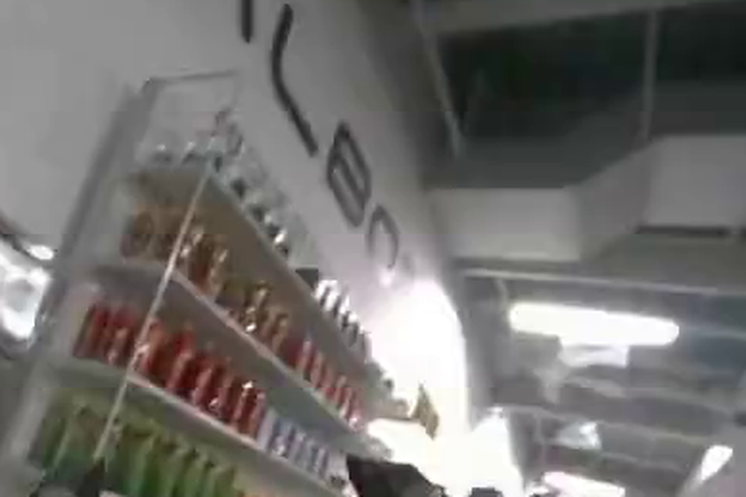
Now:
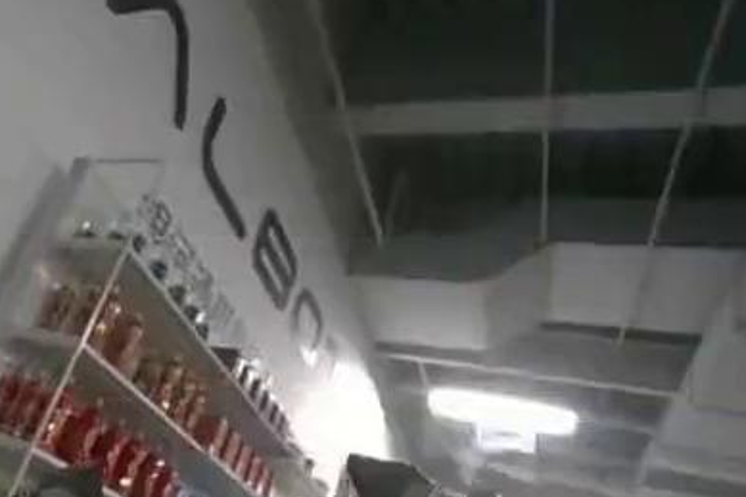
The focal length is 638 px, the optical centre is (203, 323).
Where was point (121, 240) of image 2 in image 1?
[200, 162]
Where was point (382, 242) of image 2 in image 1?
[461, 150]
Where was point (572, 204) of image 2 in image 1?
[681, 93]
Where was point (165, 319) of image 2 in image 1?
[247, 241]
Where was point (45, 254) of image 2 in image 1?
[124, 180]
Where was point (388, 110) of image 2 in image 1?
[470, 2]
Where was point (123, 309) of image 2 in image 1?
[206, 233]
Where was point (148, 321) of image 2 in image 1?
[231, 244]
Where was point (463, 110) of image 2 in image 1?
out of view
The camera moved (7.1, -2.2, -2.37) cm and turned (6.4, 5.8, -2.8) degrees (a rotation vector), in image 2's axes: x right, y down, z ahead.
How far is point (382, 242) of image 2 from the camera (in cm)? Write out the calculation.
Same point in image 1: (461, 150)
Lens distortion: small
Corrected for the turn = (461, 150) rotated by (-6.4, -5.8, 2.8) degrees = (390, 240)
Disparity in x = 390 − 382 = 8 px, too small to triangulate
Estimated depth ≈ 539.0 cm
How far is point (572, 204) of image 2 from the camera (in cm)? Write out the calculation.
Same point in image 1: (681, 93)
Lens distortion: too large to triangulate
Estimated depth ≈ 461.2 cm
